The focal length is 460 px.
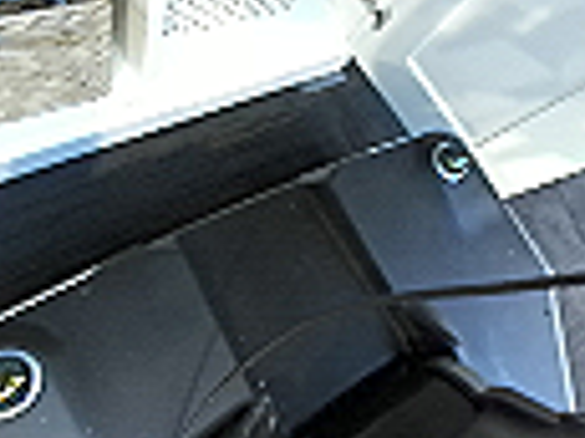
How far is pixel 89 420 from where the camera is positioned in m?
0.395

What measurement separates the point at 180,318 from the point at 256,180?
0.395 m

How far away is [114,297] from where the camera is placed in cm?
43.8

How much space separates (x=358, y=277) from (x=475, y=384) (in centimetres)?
18.2

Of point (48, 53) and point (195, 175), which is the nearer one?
point (48, 53)

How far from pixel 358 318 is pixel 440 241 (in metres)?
0.144

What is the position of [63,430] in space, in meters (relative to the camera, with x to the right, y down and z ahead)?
(-0.189, 0.175, 0.388)

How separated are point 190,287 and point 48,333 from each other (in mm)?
126

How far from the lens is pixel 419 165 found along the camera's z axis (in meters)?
0.594

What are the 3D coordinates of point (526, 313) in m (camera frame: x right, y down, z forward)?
(0.298, 0.120, 0.560)

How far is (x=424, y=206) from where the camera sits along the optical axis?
57.4 cm

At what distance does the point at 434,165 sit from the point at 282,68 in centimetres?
33.4

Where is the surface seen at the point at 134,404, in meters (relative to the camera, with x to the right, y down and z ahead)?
(-0.138, 0.164, 0.409)

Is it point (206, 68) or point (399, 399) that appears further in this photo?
point (206, 68)

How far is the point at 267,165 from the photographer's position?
0.819 meters

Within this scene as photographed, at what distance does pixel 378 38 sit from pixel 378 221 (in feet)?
1.509

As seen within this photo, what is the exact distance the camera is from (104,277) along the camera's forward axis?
1.450ft

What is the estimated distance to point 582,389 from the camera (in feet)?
3.100

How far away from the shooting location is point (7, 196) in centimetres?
66.8

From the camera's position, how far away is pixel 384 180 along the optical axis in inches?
22.46
